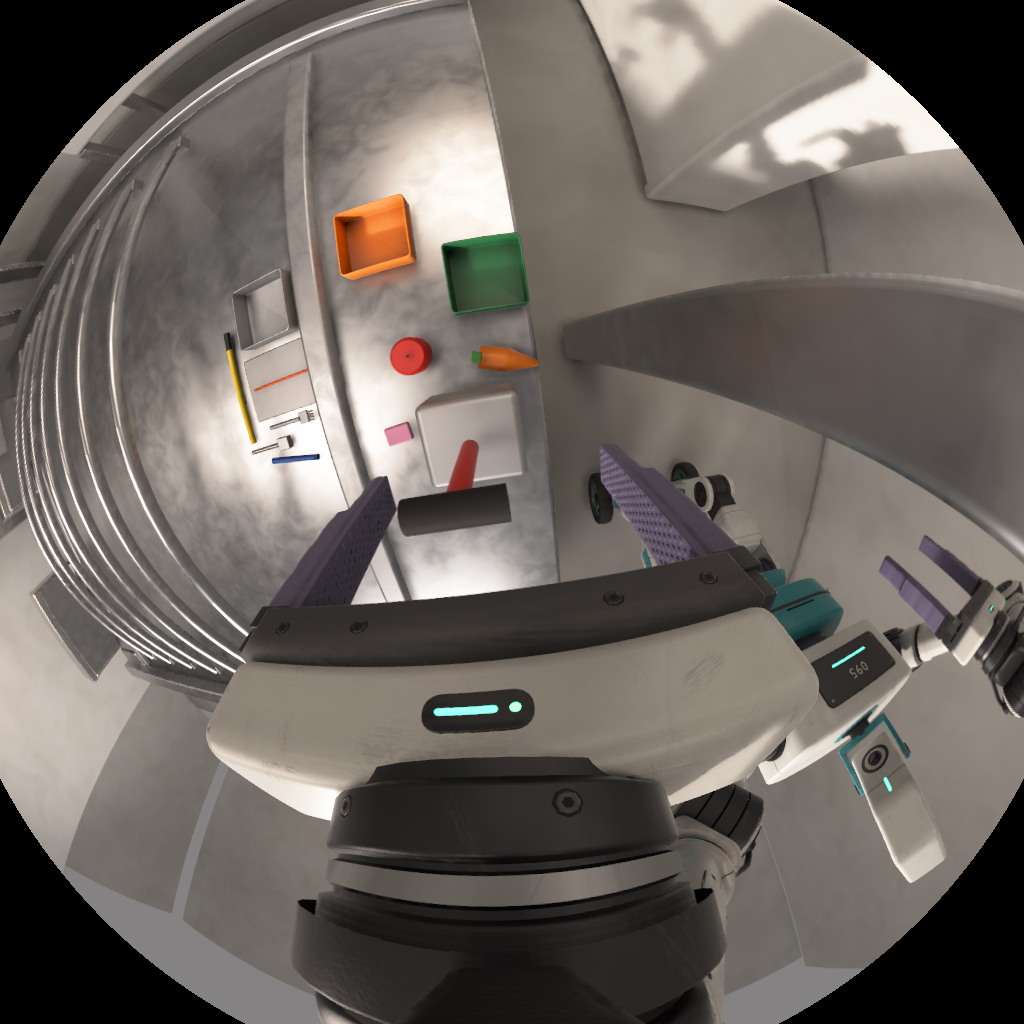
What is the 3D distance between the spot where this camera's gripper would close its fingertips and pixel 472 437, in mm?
328

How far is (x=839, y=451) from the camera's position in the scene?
1.274 metres

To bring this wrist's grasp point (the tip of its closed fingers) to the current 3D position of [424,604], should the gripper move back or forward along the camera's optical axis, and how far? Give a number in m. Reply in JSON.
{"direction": "back", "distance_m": 0.129}

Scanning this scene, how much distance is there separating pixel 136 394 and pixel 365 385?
0.769 metres

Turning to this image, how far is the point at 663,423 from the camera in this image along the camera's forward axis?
1348 millimetres

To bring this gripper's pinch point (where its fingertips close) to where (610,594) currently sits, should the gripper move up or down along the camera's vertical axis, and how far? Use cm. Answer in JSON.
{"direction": "down", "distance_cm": 3.9}

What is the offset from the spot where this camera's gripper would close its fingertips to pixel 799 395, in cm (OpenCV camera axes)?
(25.4, -7.8, 0.6)

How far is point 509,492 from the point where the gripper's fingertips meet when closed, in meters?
0.498

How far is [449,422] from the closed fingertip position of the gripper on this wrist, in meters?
0.330

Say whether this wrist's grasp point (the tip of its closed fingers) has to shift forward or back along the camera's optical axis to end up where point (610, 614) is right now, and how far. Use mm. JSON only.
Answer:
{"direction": "back", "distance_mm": 139}

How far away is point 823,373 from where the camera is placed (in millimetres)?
177

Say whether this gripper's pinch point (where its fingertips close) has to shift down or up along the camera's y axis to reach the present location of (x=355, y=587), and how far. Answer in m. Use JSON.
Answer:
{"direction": "down", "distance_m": 0.054}

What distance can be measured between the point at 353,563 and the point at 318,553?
0.020 metres

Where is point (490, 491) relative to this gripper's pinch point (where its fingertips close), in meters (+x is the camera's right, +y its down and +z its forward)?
(-0.008, 0.003, 0.095)

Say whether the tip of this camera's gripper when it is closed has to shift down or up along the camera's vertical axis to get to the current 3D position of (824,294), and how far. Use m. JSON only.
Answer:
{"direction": "up", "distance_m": 0.141}

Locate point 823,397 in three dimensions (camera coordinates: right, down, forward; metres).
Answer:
(0.244, -0.090, 0.185)

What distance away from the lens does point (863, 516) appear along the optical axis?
45.14 inches

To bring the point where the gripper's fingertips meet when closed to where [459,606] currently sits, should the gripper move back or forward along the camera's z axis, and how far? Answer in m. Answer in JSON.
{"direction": "back", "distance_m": 0.130}

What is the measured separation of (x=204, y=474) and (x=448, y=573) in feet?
2.287

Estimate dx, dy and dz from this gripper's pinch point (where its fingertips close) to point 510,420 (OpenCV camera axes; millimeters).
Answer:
(8, -116, 302)
